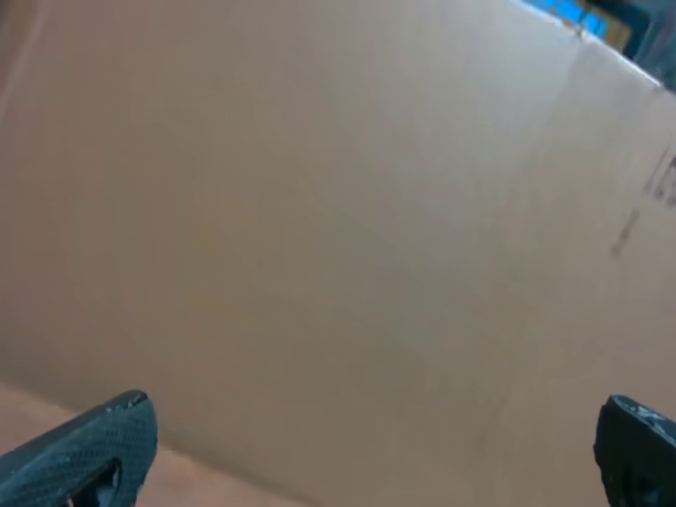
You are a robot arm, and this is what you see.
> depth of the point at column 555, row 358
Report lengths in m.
It's roughly 0.643 m from the lens.
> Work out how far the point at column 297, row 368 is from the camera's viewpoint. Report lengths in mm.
The camera is 638 mm from the point at column 297, row 368.
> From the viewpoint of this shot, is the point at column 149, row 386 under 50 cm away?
no
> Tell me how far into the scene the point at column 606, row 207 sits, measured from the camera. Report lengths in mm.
I'd say 621 mm.
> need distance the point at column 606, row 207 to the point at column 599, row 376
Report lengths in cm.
Just about 25.2 cm.
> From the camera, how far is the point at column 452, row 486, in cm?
About 65.9 cm.
